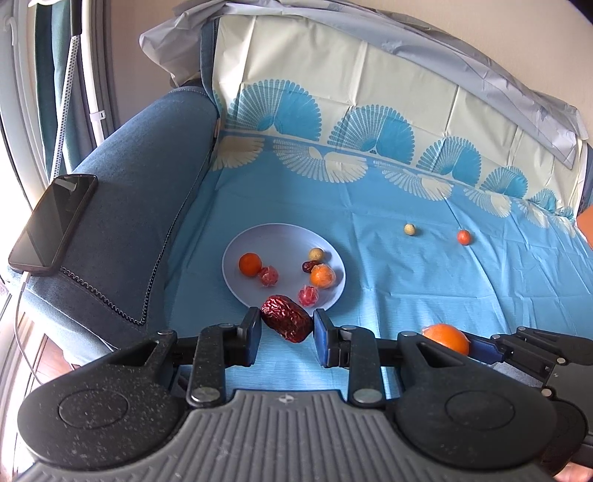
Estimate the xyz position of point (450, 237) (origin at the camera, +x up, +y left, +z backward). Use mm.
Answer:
(24, -390, -585)

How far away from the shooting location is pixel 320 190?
63.3 cm

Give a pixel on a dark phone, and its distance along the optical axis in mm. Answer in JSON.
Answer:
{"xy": [52, 219], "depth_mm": 231}

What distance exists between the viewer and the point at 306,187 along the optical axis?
63.5 centimetres

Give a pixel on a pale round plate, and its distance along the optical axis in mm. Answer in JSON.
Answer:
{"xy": [285, 237], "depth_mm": 492}

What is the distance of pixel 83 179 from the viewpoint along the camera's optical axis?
284mm

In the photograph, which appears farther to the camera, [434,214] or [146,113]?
[434,214]

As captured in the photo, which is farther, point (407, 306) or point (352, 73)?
point (352, 73)

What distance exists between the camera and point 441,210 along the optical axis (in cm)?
65.7

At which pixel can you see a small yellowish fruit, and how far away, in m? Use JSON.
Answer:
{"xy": [410, 229], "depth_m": 0.560}

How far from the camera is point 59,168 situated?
1.709 feet

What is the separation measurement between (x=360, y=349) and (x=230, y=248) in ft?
1.228

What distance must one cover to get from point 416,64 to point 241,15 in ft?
1.621

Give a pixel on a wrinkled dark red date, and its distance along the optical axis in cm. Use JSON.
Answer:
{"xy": [286, 322], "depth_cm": 14.0}

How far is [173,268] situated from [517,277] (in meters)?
0.775

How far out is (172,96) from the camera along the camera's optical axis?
581 millimetres

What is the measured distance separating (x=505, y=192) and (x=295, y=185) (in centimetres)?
83.3

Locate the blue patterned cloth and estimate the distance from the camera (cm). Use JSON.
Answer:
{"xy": [408, 297], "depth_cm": 44.8}

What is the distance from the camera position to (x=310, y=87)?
2.103ft

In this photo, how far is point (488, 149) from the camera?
0.715 m

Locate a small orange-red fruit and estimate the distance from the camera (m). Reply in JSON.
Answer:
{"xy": [463, 237], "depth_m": 0.568}

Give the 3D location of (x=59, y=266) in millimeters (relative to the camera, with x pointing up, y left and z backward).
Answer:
(-19, 235, -209)

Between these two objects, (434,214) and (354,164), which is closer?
(434,214)
